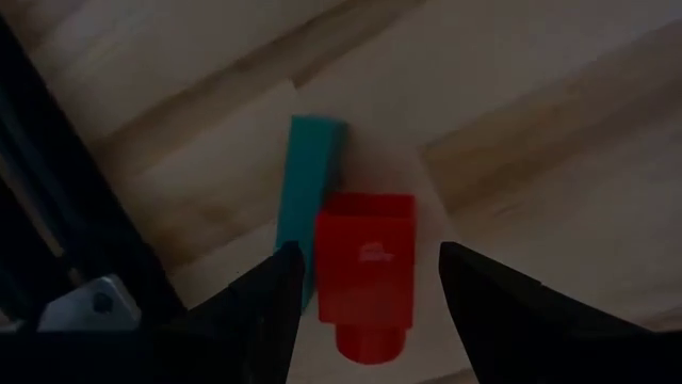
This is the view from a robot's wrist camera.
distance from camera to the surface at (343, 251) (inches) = 4.3
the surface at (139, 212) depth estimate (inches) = 6.3
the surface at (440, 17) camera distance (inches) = 4.6
